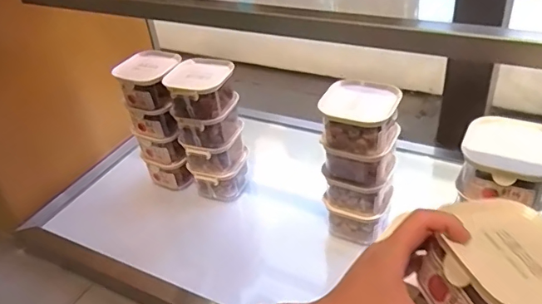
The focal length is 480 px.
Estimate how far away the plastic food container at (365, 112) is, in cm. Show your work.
Edge pixels: (317, 104), (399, 104)
Real size: about 13.1 cm
Apparent size = 399 - 317 = 82 px
Depth = focal length * real size / apparent size = 480 * 13.1 / 82 = 76.7 cm
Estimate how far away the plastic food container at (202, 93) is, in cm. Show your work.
Edge pixels: (162, 83), (230, 83)
Real size: about 12.9 cm
Apparent size = 230 - 162 = 68 px
Depth = focal length * real size / apparent size = 480 * 12.9 / 68 = 91.1 cm
